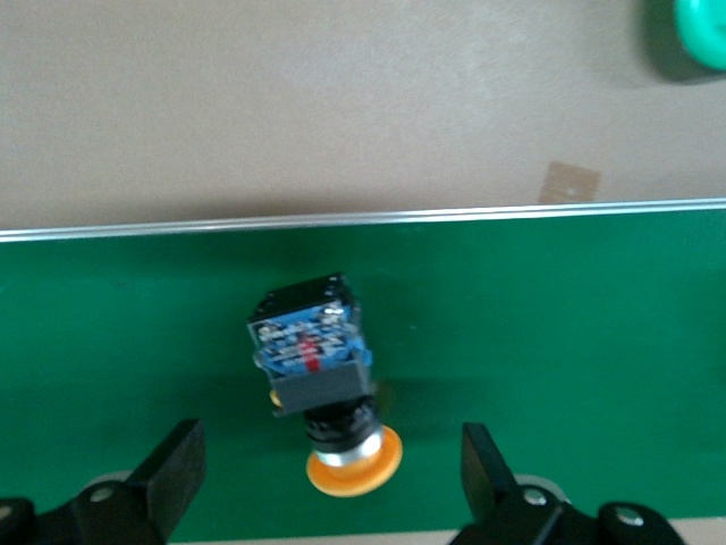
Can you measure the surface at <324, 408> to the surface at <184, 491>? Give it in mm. about 49 mm
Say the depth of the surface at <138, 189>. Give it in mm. about 229 mm
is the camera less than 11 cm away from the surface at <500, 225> no
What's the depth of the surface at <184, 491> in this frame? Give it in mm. about 133 mm
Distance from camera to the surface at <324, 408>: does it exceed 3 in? yes
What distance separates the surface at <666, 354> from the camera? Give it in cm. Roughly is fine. about 18 cm
